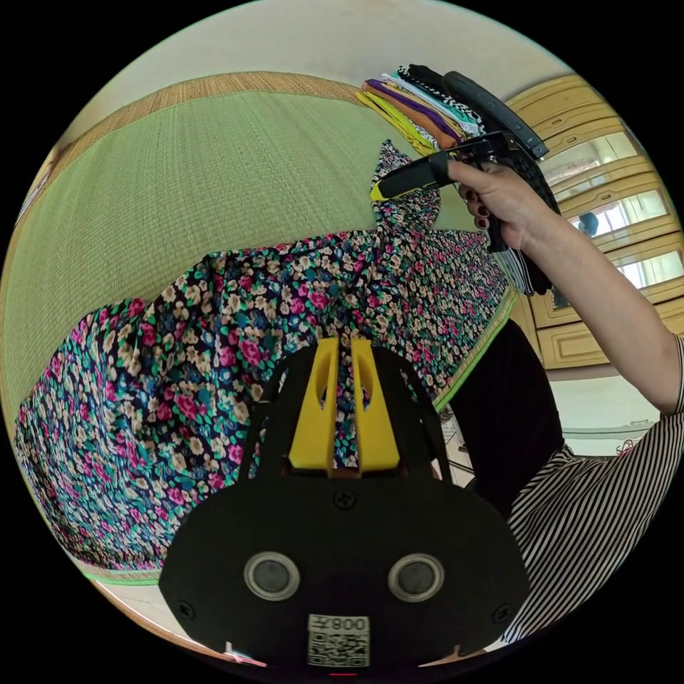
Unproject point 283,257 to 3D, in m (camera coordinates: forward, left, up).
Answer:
(0.217, 0.075, 0.107)

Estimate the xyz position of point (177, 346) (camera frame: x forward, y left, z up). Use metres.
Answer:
(0.154, 0.167, 0.001)

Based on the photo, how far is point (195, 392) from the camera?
0.544 feet

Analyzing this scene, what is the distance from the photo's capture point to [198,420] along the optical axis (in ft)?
0.54

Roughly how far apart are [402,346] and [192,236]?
32.0 cm

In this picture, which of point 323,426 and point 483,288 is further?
point 483,288

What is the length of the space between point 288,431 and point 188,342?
0.17 m

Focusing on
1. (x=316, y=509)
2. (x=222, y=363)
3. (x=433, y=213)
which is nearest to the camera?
(x=316, y=509)

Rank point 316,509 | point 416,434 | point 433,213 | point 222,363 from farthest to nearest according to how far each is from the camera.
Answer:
point 433,213
point 222,363
point 416,434
point 316,509

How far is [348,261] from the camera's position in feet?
0.82

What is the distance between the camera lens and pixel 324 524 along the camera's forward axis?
4.0cm

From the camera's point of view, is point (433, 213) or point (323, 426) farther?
point (433, 213)

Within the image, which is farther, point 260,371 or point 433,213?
point 433,213

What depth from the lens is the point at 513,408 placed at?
0.35 m

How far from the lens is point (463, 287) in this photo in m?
0.38

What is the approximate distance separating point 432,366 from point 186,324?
33.4cm

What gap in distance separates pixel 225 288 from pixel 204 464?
0.19 metres

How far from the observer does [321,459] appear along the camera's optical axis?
0.203ft

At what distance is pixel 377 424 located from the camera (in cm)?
7.4

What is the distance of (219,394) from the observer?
169 millimetres

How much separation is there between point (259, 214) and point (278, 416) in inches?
10.38

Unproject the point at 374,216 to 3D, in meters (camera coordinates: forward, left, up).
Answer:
(0.298, -0.048, 0.225)

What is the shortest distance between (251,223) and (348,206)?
0.16 meters
